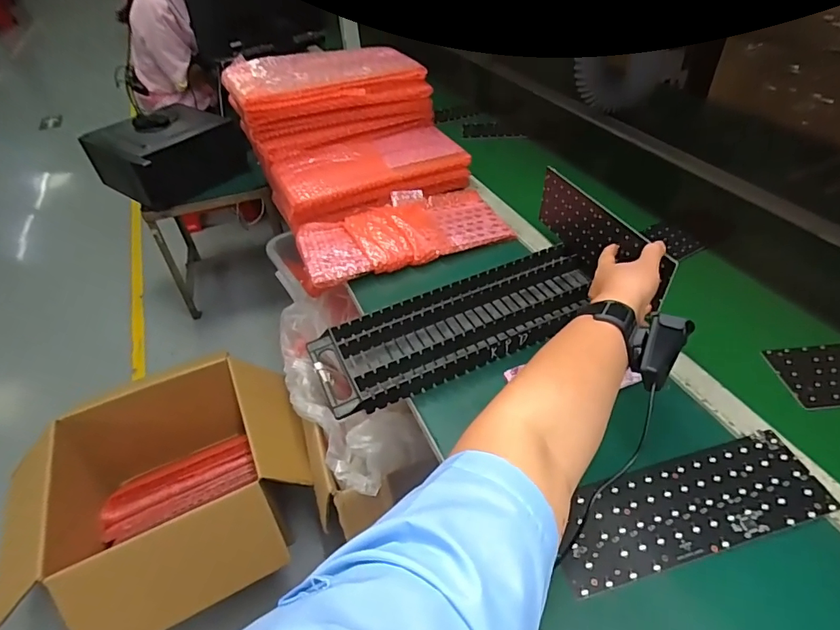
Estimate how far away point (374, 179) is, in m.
0.878
